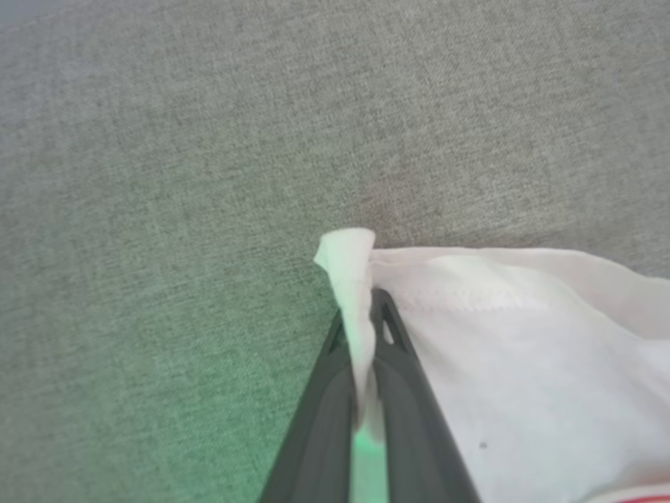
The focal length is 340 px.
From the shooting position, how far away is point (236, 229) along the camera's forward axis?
120mm

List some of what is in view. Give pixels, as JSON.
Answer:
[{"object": "white sleeve", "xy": [555, 378]}]

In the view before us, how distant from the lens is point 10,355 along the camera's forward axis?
12.8cm

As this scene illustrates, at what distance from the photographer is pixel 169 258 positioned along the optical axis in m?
0.123

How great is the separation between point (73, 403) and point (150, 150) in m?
0.093

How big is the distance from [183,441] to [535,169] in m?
0.154

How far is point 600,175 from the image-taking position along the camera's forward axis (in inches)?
4.27

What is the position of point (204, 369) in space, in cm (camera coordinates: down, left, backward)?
(4.0, 4.4, -12.3)

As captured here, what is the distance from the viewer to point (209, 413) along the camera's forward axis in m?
0.123

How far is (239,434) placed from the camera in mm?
122

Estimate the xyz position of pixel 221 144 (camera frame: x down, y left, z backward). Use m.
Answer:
(-0.036, 0.038, -0.120)

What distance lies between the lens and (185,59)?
0.120 meters

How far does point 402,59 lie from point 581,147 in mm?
69

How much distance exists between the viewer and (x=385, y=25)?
11.2 cm

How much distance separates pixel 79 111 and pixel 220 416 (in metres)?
0.116
